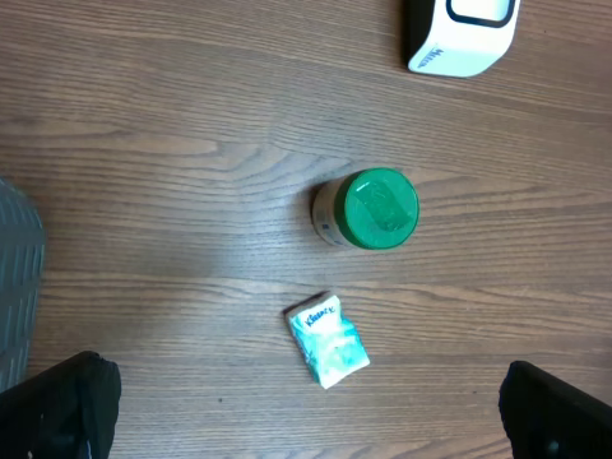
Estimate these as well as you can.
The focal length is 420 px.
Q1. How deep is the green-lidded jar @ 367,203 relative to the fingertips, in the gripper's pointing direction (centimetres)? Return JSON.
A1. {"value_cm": 22.7}

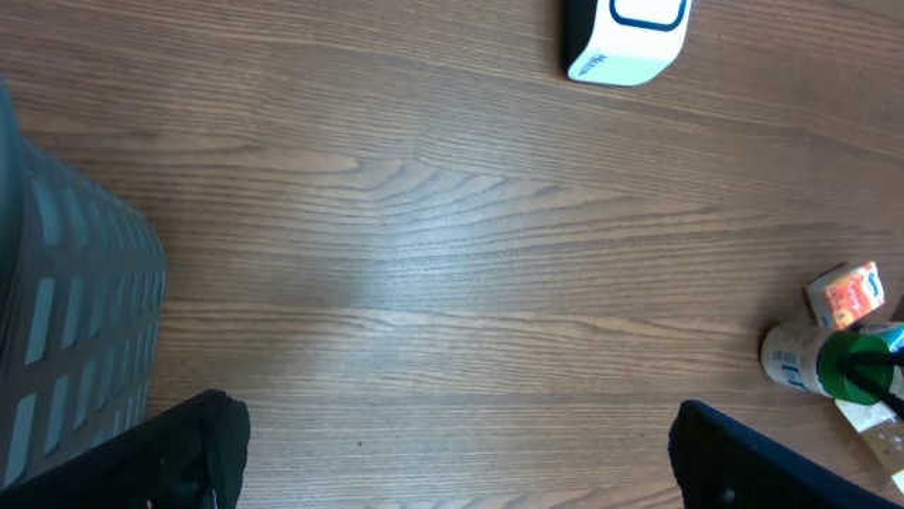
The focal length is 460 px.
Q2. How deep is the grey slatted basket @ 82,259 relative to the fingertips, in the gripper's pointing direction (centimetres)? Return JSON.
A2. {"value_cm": 8.5}

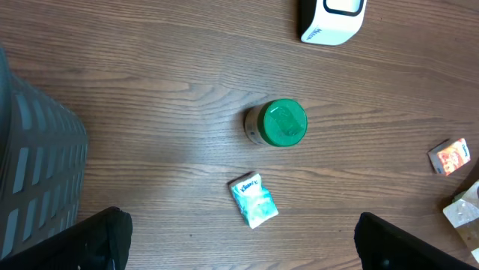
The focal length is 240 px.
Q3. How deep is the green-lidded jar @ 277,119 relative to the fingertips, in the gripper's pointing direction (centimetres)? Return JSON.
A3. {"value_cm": 22.7}

